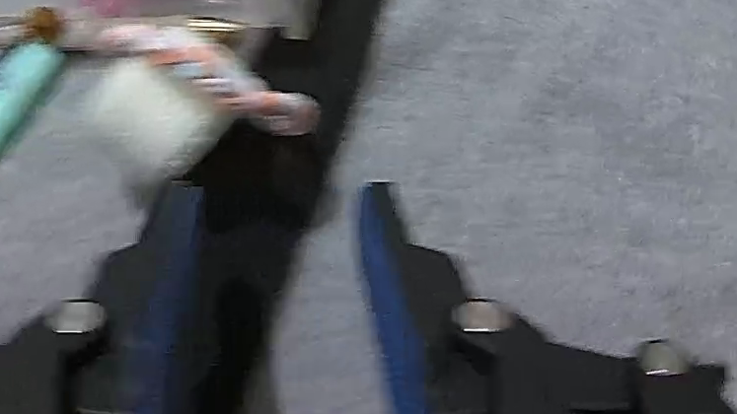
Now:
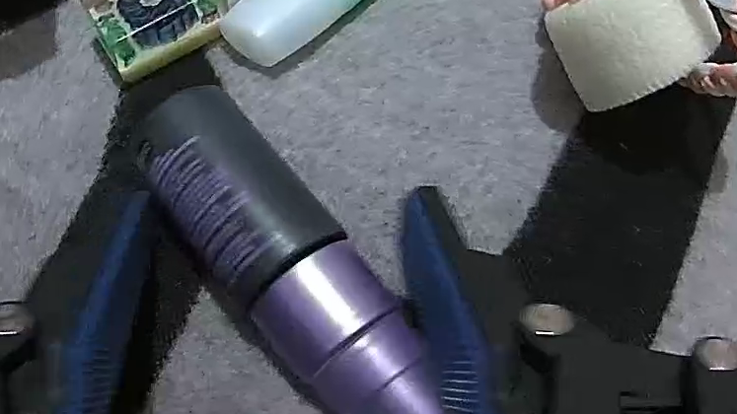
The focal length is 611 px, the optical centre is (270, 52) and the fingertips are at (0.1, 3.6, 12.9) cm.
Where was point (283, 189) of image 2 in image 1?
out of view
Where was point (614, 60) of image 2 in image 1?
[121, 151]
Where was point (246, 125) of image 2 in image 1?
out of view
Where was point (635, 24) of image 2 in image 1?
[124, 116]
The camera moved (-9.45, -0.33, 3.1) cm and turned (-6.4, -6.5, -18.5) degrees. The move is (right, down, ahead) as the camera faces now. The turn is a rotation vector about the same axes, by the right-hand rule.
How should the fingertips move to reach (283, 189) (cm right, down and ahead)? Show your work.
In image 1: out of view, so can't triangulate
Estimated depth ≈ 11.0 cm
Right of the camera = (x - centre x) * depth / focal length = (283 - 270) * 11.0 / 611 = 0.2 cm
Down from the camera = (y - centre y) * depth / focal length = (189 - 52) * 11.0 / 611 = 2.5 cm
Offset = (right, down, depth) - fingertips = (0.2, 2.5, 11.0) - (0.1, 3.6, 12.9) = (0.1, -1.1, -1.9) cm
Between the fingers? maybe
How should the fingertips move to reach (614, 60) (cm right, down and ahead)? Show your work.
In image 1: (121, 151)
Lens distortion: too large to triangulate
Estimated depth ≈ 11.5 cm
Right of the camera ≈ 7.3 cm
Down from the camera ≈ 0.2 cm
Offset = (right, down, depth) - fingertips = (7.3, 0.2, 11.5) - (0.1, 3.6, 12.9) = (7.2, -3.4, -1.4) cm
Between the fingers? no
